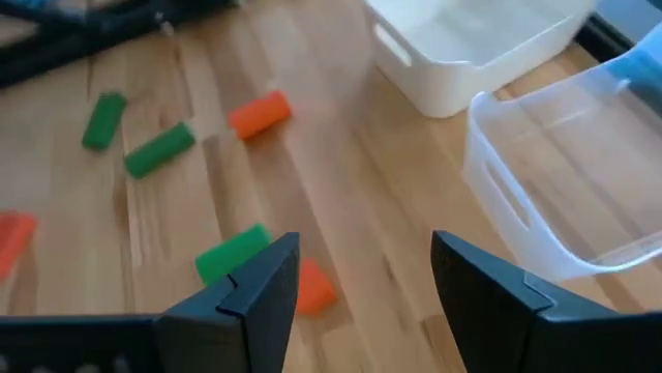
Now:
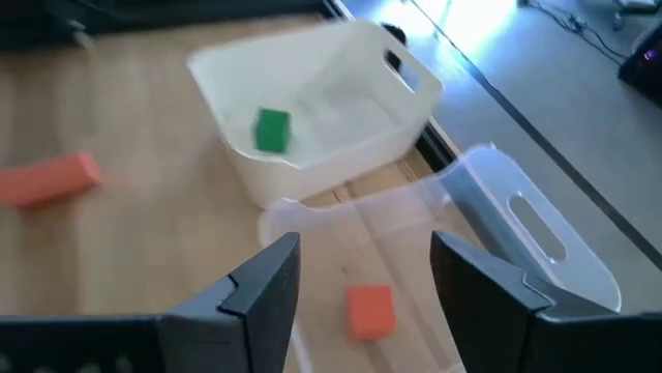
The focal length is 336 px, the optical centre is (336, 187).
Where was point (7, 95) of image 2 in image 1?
[202, 57]
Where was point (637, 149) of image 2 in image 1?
out of view
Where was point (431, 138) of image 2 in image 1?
[598, 27]
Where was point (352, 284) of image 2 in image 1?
[530, 172]
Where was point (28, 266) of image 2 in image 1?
[264, 179]
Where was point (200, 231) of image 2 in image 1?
[382, 141]
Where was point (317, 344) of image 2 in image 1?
[507, 222]
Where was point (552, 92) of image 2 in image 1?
out of view
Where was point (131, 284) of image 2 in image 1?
[341, 186]
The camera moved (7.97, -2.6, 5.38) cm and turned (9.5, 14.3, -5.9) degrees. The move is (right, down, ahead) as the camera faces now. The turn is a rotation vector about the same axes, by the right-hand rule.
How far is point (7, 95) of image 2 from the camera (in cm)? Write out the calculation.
Match in image 1: (202, 57)
Lens distortion: small
Without the rotation = (202, 57) rotated by (-9.5, -14.3, 5.9) degrees = (116, 87)
Disparity in x = 116 - 7 = 109 px
Pixels from centre = 116 - 336 = -220 px
Depth = (focal length * move right - pixels from centre * move ahead) / disparity = (336 * 7.97 - (-220) * 5.38) / 109 = (2677.92 - (-1183.6)) / 109 = 3861.52 / 109 = 35.4 cm
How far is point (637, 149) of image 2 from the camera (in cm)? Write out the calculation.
Match in image 1: out of view, so can't triangulate
Estimated depth: about 184.9 cm
